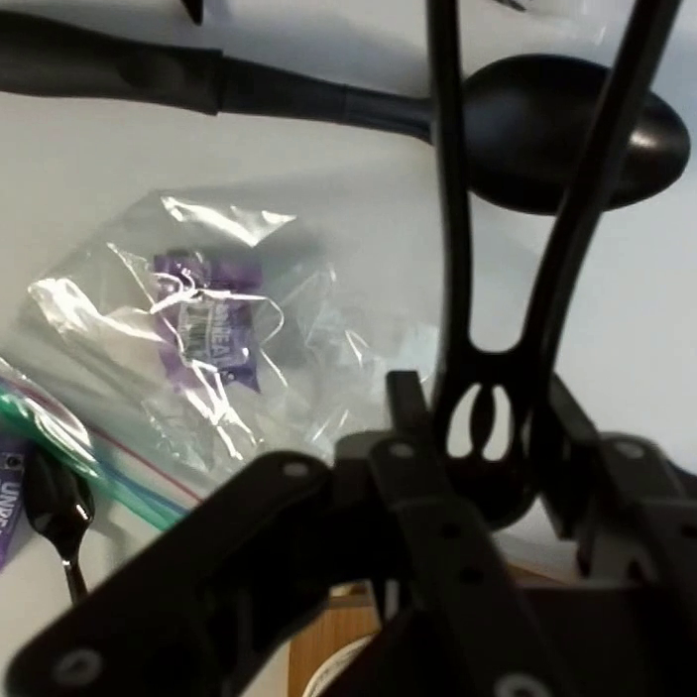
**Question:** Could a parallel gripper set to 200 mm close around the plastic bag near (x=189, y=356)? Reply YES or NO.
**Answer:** YES

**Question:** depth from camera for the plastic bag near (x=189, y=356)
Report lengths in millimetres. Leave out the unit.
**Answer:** 310

